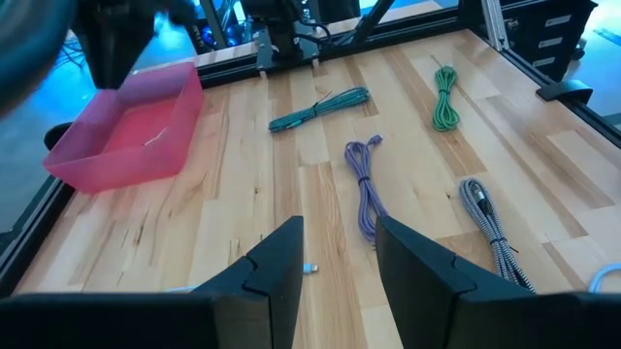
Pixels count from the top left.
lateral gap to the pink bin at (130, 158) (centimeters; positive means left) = +26.5
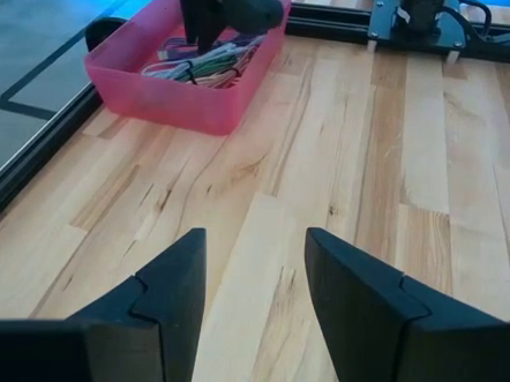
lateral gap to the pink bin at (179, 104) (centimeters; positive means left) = +6.0
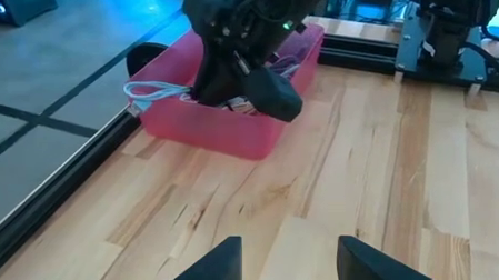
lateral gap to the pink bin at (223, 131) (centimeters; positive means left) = +5.1
